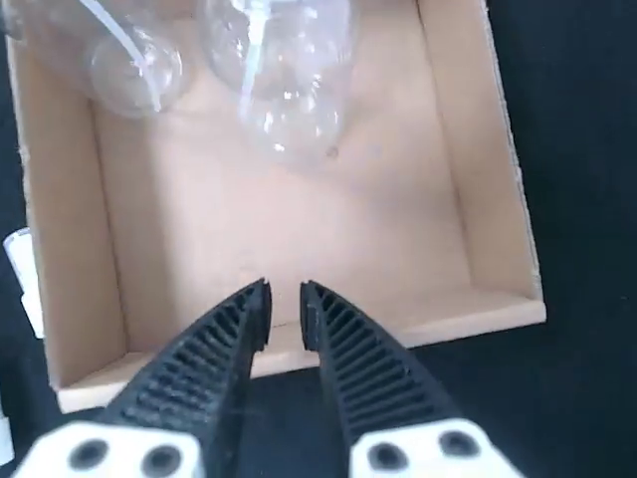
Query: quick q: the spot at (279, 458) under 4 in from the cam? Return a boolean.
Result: False
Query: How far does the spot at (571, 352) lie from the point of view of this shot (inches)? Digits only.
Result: 7.5
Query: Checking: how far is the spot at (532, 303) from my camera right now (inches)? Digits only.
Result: 5.5
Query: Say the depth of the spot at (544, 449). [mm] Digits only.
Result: 192
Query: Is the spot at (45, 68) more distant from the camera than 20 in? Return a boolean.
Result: False
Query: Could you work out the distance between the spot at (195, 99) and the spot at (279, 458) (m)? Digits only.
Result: 0.157
